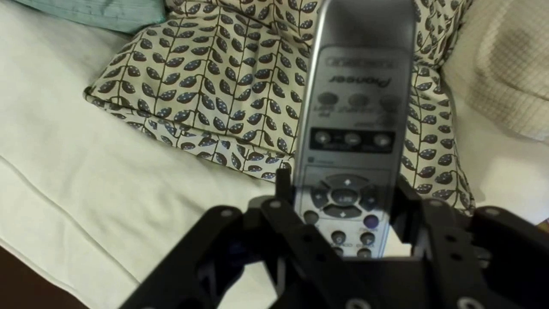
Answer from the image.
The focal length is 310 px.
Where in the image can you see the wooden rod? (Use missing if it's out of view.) missing
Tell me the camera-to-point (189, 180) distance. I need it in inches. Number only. 14.7
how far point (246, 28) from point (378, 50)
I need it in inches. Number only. 12.2
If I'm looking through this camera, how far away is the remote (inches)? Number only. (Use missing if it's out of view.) 5.3
